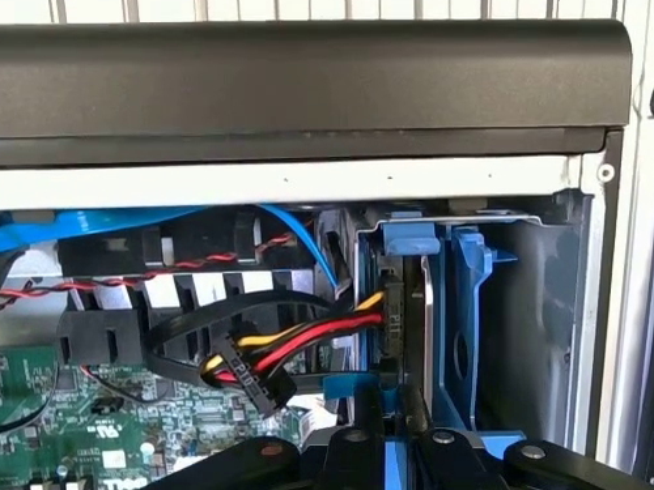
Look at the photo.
Along the camera's viewing axis, the spot at pixel x=139, y=482 is 33 cm out.
Of the spot at pixel x=267, y=170 and the spot at pixel x=378, y=344, the camera is farther from the spot at pixel x=378, y=344.
The scene depth at the spot at pixel x=281, y=73 is 14 cm.
When the spot at pixel x=25, y=433 and the spot at pixel x=505, y=246 are compared by camera distance, the farther is the spot at pixel x=25, y=433.
